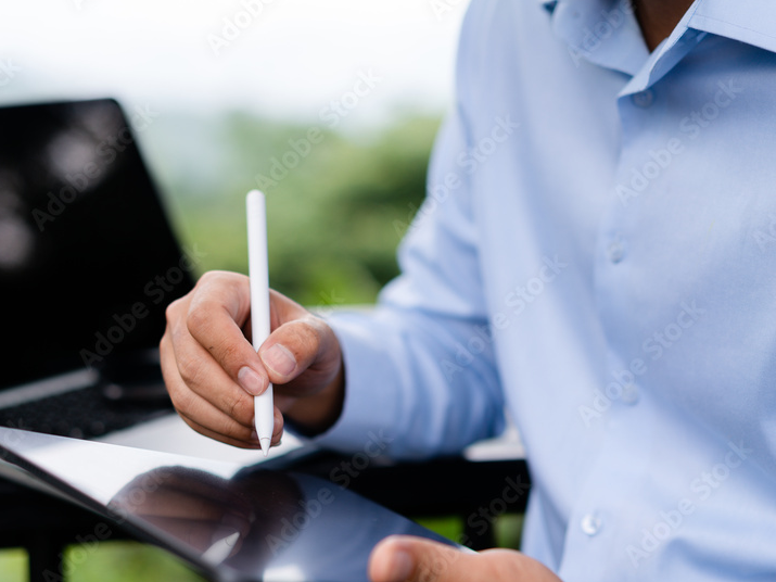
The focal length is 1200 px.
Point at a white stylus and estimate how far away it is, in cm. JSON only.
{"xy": [258, 304], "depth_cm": 70.5}
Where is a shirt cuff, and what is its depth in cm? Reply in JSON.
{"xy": [363, 392], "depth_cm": 83.1}
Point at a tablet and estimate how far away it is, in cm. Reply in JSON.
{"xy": [223, 515], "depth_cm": 61.7}
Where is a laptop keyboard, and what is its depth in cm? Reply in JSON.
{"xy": [76, 414], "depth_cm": 87.4}
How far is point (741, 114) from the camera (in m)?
0.70
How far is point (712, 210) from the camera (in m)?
0.70
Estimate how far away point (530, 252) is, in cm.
83.4
